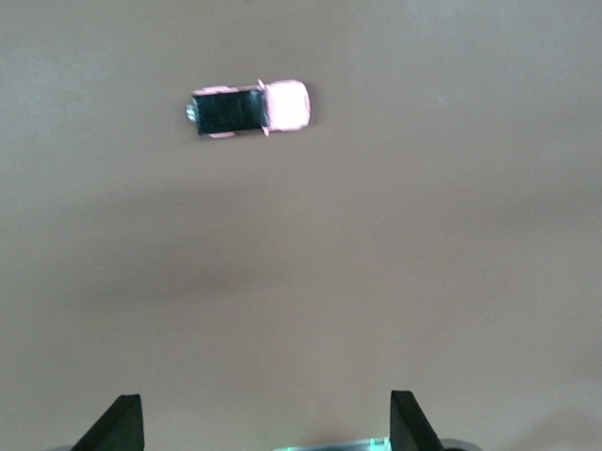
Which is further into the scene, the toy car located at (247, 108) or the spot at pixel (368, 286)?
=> the spot at pixel (368, 286)
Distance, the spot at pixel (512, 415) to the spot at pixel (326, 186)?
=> 45.9 cm
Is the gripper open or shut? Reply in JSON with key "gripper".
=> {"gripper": "open"}
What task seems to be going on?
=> The gripper seems to be getting ready to pick up a small toy car.
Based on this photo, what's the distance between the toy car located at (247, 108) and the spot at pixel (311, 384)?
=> 39.8 cm
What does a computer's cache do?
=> It keeps frequently used data close at hand so it can be fetched faster.
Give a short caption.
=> Pink and black toy car on a plain surface
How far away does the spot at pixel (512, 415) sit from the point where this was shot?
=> 62.7 cm
